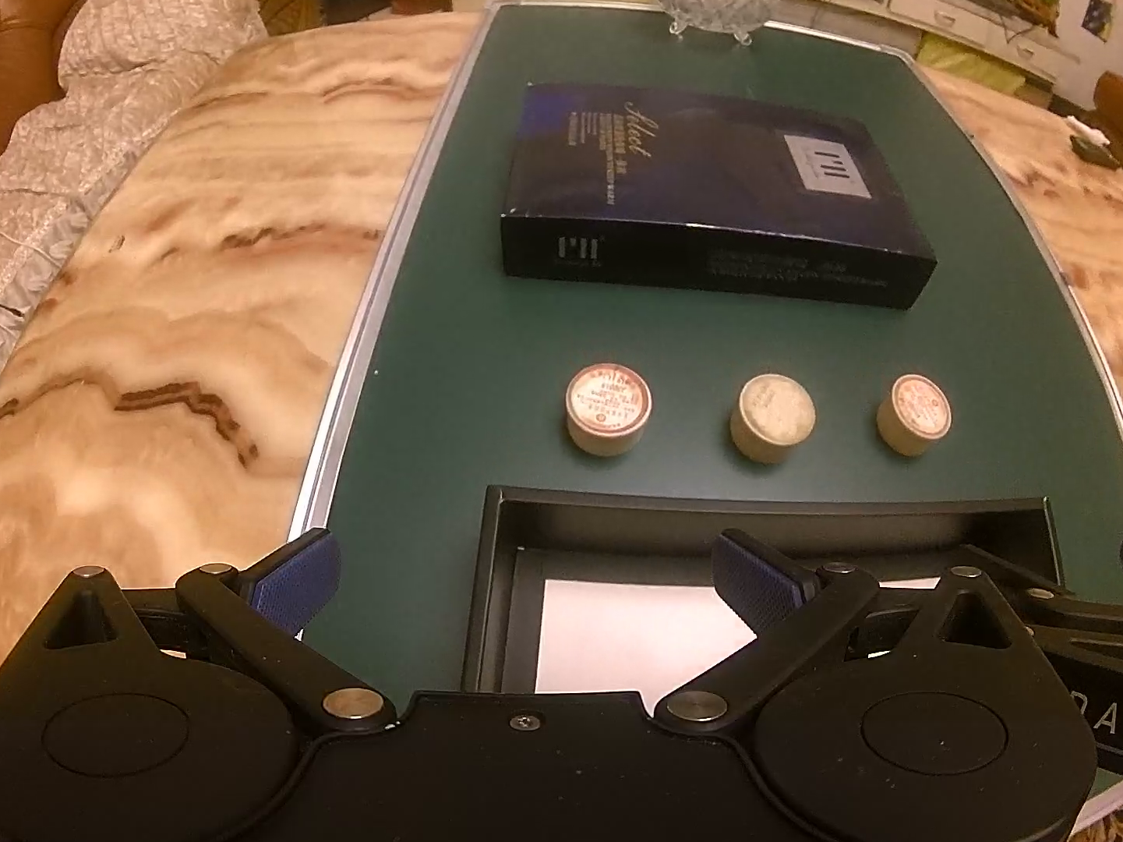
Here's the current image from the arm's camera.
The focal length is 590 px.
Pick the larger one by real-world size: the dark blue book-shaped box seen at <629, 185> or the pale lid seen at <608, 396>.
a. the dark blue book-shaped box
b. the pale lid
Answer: a
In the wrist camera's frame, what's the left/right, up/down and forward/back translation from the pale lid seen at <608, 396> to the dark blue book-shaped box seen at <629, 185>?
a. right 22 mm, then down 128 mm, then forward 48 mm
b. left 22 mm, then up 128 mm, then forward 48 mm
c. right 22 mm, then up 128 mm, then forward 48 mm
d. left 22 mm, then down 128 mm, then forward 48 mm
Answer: c
